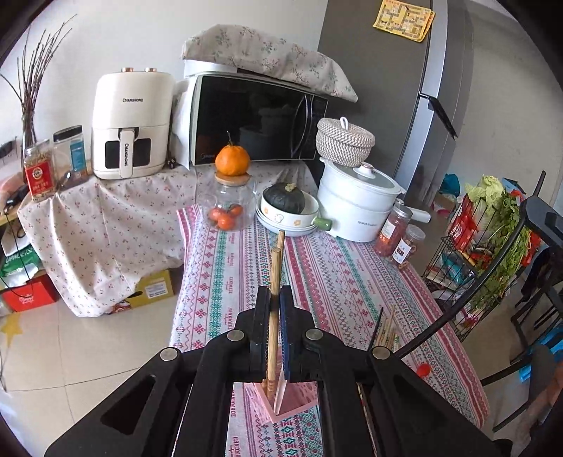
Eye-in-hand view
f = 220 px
Which should you avoid if you want the larger object, the squash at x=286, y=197 or the white pot at x=356, y=199?
The squash.
Comparing the white pot at x=356, y=199 with the squash, is it an error to call the white pot at x=356, y=199 the smaller one?
Yes.
